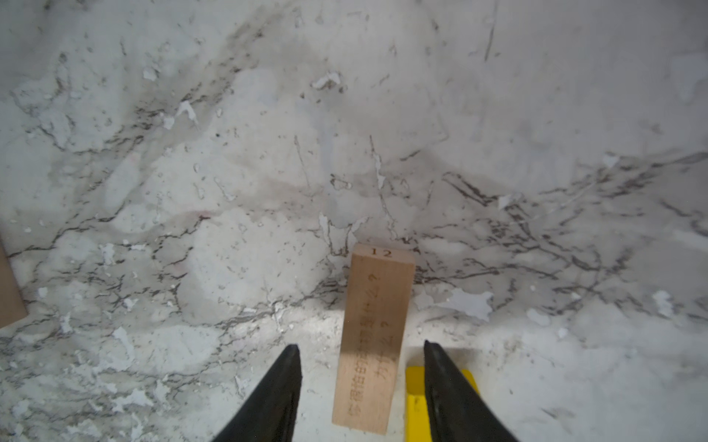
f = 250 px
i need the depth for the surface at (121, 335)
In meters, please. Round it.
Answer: 0.13 m or so.
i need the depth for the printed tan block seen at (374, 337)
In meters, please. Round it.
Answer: 0.10 m or so.
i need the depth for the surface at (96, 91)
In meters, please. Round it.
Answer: 0.11 m or so.
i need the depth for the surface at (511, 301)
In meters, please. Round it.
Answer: 0.11 m or so.
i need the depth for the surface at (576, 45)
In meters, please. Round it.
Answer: 0.09 m or so.
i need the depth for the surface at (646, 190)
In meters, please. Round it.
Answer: 0.09 m or so.
